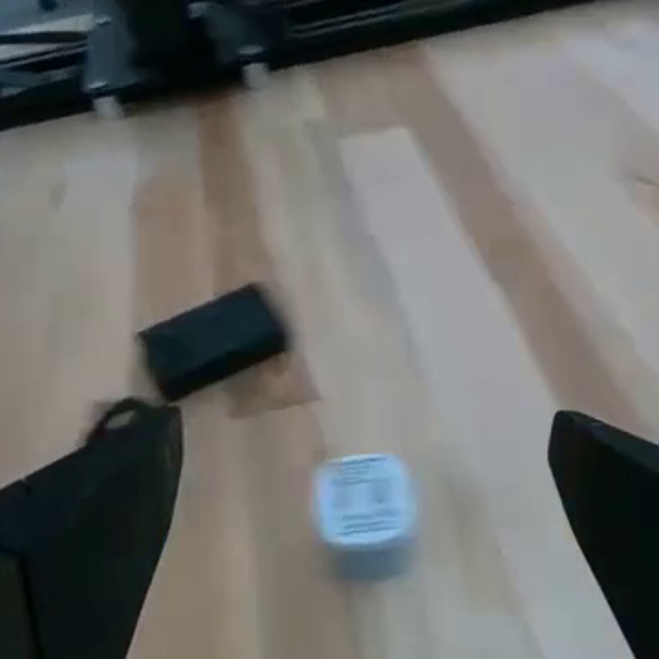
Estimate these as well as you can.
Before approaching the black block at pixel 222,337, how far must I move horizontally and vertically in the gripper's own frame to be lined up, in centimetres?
5.2 cm left, 3.8 cm down
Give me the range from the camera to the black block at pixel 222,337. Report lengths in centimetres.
26.2 cm
